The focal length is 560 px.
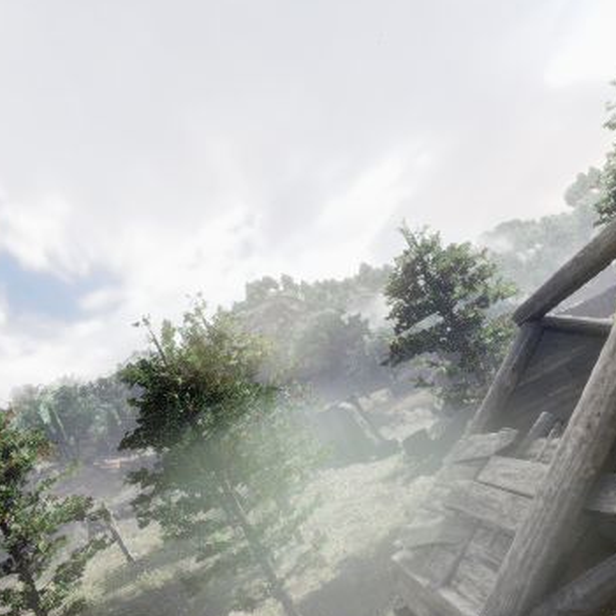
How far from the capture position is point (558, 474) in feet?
17.8

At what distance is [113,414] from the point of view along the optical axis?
75.7 metres

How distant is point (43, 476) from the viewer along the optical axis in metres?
75.0

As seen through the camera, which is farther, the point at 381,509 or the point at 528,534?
the point at 381,509

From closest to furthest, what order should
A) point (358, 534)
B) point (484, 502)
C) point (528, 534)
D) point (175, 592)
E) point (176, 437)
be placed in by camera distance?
point (528, 534) → point (484, 502) → point (176, 437) → point (358, 534) → point (175, 592)

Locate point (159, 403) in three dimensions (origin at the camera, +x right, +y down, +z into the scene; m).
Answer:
(-3.95, 2.65, 14.58)

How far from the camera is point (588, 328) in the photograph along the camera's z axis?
10.9 meters

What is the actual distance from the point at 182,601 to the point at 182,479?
11546 mm

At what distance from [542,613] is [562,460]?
1.46m

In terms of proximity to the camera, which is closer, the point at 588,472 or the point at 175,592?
the point at 588,472

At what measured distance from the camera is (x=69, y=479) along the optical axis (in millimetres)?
71789

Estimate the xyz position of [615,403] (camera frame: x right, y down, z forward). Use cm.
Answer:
(302, 99, 555)

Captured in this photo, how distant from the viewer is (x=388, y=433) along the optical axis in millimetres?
48091

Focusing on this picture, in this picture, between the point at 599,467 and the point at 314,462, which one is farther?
the point at 314,462

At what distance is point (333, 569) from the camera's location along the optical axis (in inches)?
765

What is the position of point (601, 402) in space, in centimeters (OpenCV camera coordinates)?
(291, 99, 561)

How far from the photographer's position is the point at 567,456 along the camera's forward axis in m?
5.47

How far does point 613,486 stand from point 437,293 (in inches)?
819

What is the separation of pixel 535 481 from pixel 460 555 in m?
1.46

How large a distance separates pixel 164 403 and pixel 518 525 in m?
10.8

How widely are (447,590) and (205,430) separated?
10154 mm

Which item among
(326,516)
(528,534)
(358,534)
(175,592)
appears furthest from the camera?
(326,516)

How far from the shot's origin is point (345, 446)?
43487mm
